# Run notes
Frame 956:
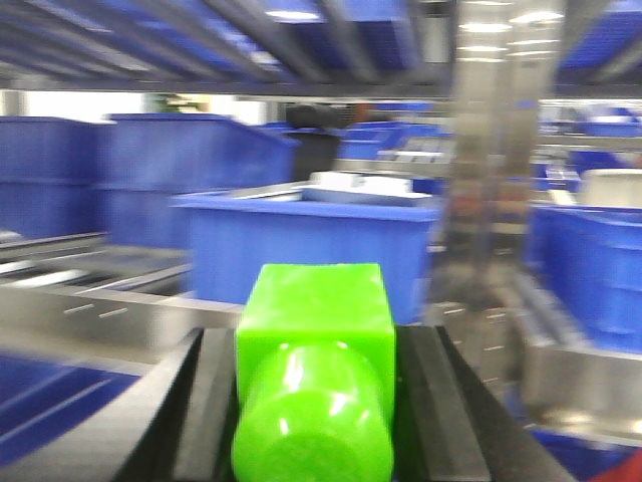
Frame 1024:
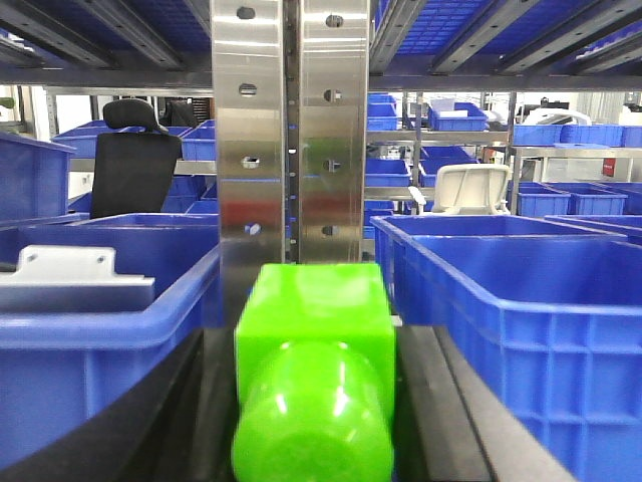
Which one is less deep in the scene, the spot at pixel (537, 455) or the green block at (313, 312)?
spot at pixel (537, 455)
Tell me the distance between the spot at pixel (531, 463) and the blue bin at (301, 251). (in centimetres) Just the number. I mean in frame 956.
62.6
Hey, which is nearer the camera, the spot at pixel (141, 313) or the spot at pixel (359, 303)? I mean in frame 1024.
spot at pixel (359, 303)
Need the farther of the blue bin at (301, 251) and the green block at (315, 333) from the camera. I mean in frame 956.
blue bin
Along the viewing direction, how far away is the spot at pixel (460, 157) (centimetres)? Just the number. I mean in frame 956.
68.1
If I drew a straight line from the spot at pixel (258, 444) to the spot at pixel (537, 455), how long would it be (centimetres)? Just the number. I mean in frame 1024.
4.2
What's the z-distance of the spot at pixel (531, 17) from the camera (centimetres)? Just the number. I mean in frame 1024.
79.5
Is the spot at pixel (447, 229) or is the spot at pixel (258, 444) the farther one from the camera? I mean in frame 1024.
spot at pixel (447, 229)
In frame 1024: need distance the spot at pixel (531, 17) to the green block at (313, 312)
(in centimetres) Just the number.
84.8
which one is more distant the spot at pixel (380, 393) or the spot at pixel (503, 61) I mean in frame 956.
spot at pixel (503, 61)
